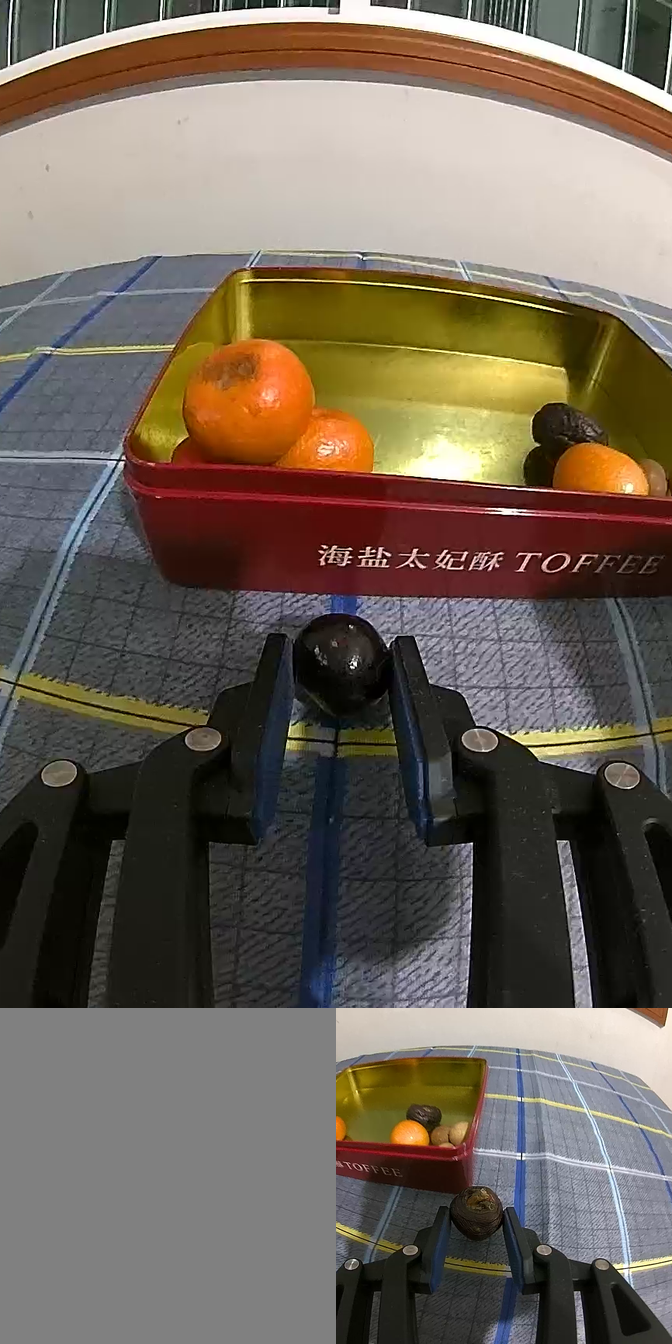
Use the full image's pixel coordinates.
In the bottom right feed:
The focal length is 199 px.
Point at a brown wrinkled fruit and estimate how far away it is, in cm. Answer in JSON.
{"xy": [476, 1217], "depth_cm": 11.0}
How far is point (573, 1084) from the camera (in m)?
0.313
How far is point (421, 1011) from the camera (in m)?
0.463
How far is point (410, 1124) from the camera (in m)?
0.171
